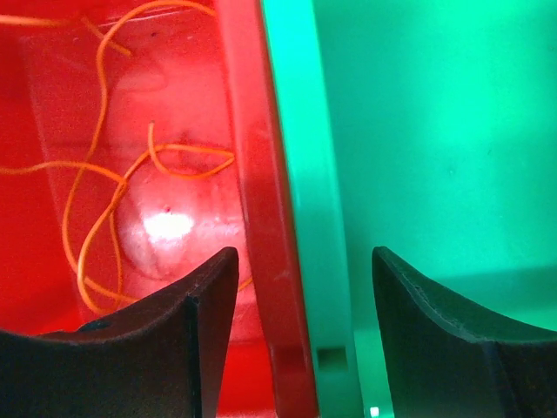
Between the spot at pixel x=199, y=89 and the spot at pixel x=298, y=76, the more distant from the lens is the spot at pixel x=199, y=89.
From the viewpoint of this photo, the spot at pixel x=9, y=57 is 0.171m away.
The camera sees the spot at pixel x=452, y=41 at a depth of 0.146m.
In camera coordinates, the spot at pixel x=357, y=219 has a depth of 0.161m.
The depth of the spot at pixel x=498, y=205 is 0.152m.
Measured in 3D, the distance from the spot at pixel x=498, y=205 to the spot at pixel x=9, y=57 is 0.218m.
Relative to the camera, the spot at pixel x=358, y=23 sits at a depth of 0.149m.
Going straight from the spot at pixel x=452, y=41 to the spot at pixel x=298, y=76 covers 0.099m.
